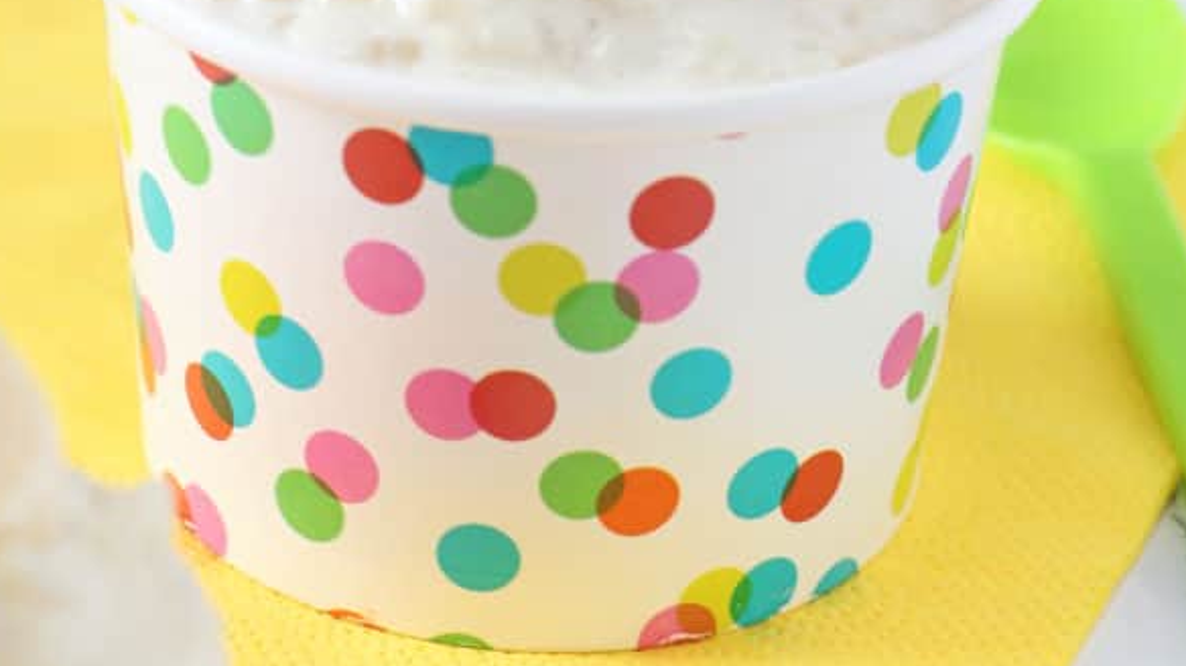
- Guess how far the paper cup @ <537, 325> is from the lens. (in cm)
= 37.9
- i need the depth for the spot at pixel <620, 425>
(in cm)
= 38.6
- From the camera, how far is the spot at pixel <535, 72>? (in cm)
= 36.7
- I'd like the distance from the camera to the spot at pixel <551, 291>. (in cm)
= 37.7
- What's the depth to the spot at pixel <372, 480>? (in cm)
= 39.3
